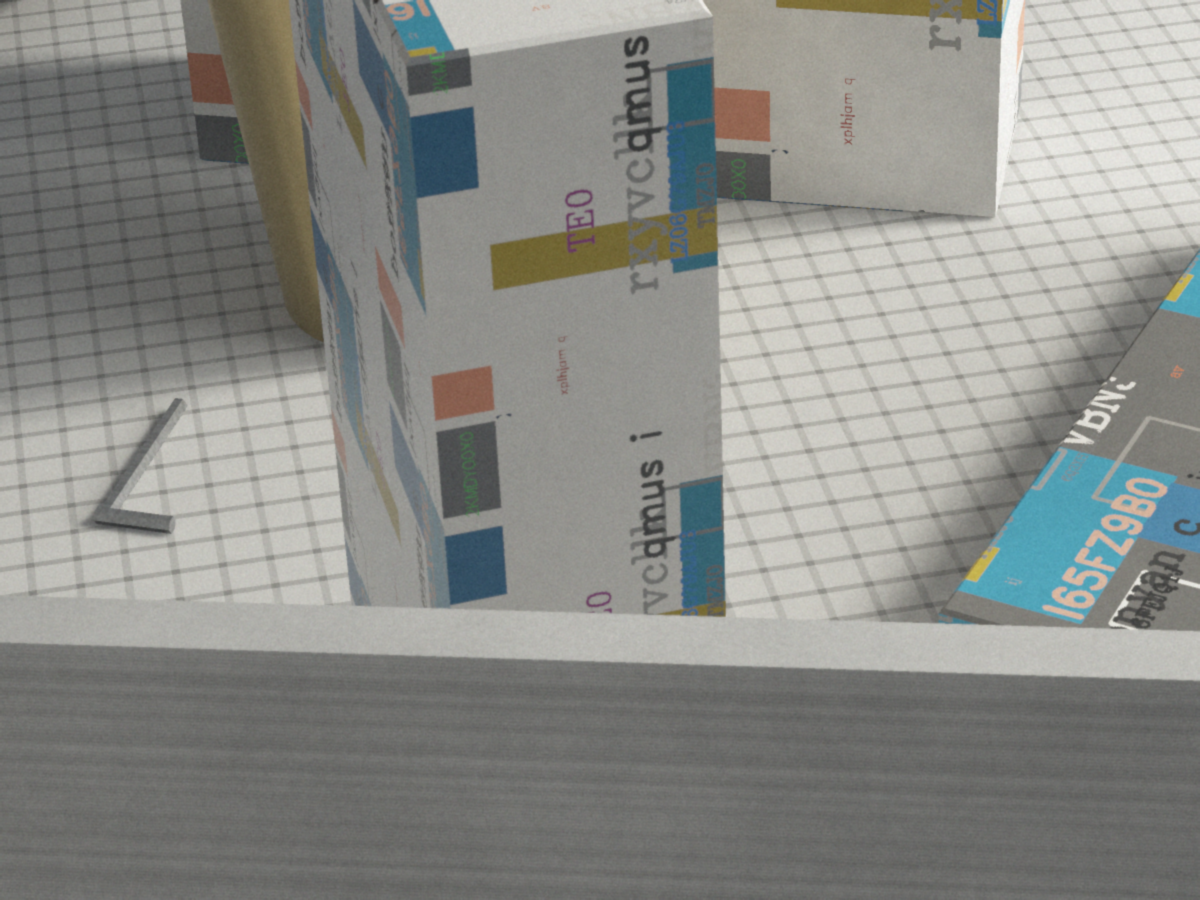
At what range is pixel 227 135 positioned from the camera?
76.2 cm

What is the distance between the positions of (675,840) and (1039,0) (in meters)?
0.43

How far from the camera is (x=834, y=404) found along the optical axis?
0.67 metres

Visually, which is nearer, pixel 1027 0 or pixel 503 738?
pixel 503 738

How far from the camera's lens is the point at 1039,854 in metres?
0.42

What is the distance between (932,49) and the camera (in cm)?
71.1

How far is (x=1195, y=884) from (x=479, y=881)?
0.09 m

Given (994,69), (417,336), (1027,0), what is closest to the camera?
(417,336)

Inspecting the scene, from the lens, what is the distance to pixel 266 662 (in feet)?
1.37

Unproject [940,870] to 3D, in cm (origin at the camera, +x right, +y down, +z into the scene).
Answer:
(4.4, 5.5, 42.7)

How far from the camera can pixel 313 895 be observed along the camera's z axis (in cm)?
44.1

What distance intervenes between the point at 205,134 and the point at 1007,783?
39.1cm

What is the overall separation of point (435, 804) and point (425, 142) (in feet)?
0.28

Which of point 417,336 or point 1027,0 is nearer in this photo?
point 417,336

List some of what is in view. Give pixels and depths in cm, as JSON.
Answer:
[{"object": "hex key", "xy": [133, 475], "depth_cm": 65.7}]

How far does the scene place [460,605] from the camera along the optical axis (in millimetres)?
461

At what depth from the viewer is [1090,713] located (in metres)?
0.41

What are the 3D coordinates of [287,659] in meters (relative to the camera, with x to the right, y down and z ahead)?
(-0.040, 0.027, 0.418)
